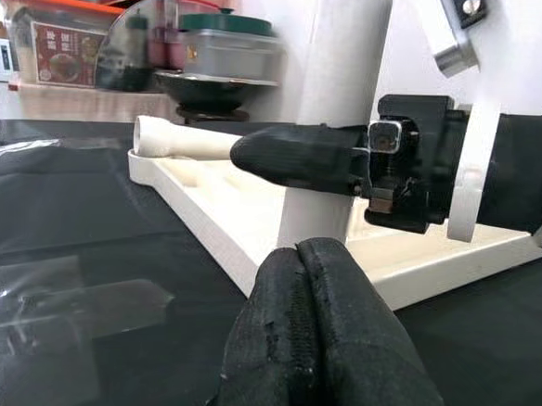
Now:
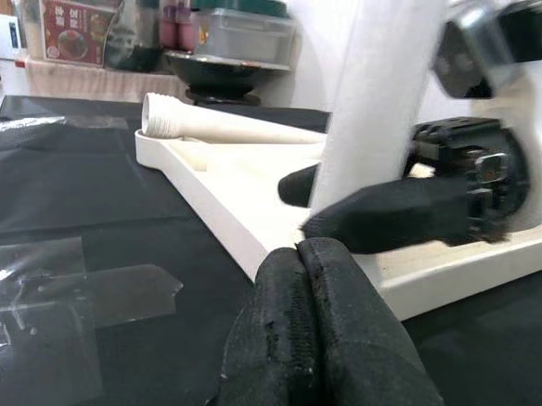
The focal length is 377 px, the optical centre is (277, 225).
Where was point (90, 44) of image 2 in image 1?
[82, 65]
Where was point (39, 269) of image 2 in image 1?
[38, 286]
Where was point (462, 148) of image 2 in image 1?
moved
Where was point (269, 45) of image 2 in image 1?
[256, 62]
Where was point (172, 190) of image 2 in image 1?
[163, 207]
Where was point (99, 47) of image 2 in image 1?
[91, 69]
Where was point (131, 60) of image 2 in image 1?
[122, 80]
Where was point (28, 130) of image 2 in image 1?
[23, 153]
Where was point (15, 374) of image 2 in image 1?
[19, 381]
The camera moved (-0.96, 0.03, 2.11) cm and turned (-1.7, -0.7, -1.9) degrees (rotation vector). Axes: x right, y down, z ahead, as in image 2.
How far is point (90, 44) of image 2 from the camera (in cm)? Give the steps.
In image 1: (82, 65)
Lens distortion: small
With the camera's turn undone = (82, 65) rotated by (1.7, 0.7, 1.9) degrees = (91, 46)
Disparity in y = 46 - 44 = 2 px, too small to triangulate
Depth by eye ≈ 116.2 cm
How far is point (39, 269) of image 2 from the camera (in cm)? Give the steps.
In image 1: (38, 286)
Lens distortion: small
With the camera's turn undone = (38, 286) rotated by (1.7, 0.7, 1.9) degrees = (44, 266)
Disparity in x = 44 - 39 = 5 px, too small to triangulate
Depth by eye ≈ 25.2 cm
